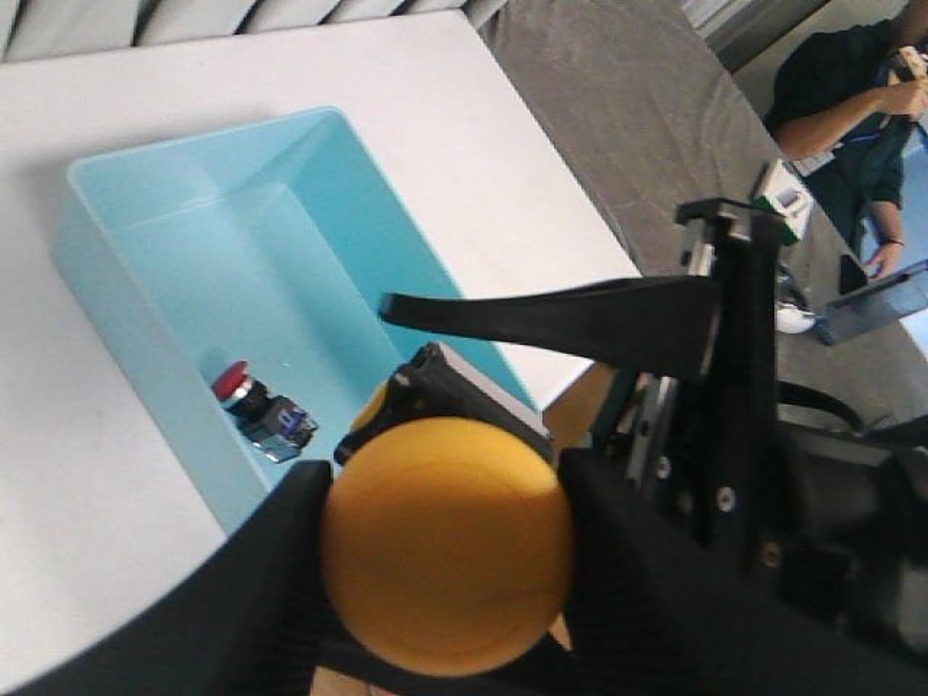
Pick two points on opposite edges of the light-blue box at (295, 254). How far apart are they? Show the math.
Actual span ≈ 24.9 cm
Edge pixels: (122, 366), (393, 191)
Span in the image = √((393 - 122)² + (366 - 191)²) = 323 px
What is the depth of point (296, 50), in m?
0.742
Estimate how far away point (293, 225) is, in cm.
64.5
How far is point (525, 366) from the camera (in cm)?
76.2
